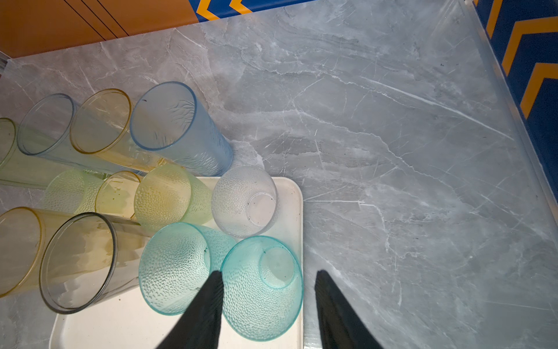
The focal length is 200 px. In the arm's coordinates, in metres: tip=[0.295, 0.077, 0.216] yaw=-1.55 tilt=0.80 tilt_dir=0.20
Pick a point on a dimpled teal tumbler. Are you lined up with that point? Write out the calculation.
Dimpled teal tumbler: pixel (274, 304)
Where the gripper would land if it went straight down: (288, 260)
Error right in the image ≈ -0.015 m
Error up in the image ≈ -0.035 m
Image right, in the arm's axes = (cos(yaw), sin(yaw)) = (cos(-1.55), sin(-1.55)) = (0.021, -1.000)
Image up, in the arm's axes = (-sin(yaw), cos(yaw)) = (1.000, 0.021)
Move = error right * image right + error up * image up = -0.015 * (0.021, -1.000) + (-0.035) * (1.000, 0.021) = (-0.035, 0.014) m
Target = tip + move = (0.295, 0.077) + (-0.035, 0.014) = (0.260, 0.091) m
Distance to move = sqrt((-0.035)^2 + 0.014^2) = 0.038 m
Lined up (within 0.02 m)? 0.038 >= 0.02, so no
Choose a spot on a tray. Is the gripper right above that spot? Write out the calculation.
Tray: pixel (121, 324)
Where the gripper would land if it went straight down: (288, 260)
Error right in the image ≈ -0.269 m
Error up in the image ≈ -0.096 m
Image right, in the arm's axes = (cos(yaw), sin(yaw)) = (cos(-1.55), sin(-1.55)) = (0.021, -1.000)
Image up, in the arm's axes = (-sin(yaw), cos(yaw)) = (1.000, 0.021)
Move = error right * image right + error up * image up = -0.269 * (0.021, -1.000) + (-0.096) * (1.000, 0.021) = (-0.102, 0.267) m
Target = tip + move = (0.295, 0.077) + (-0.102, 0.267) = (0.193, 0.344) m
Distance to move = sqrt((-0.102)^2 + 0.267^2) = 0.286 m
Lined up (within 0.02 m)? 0.286 >= 0.02, so no
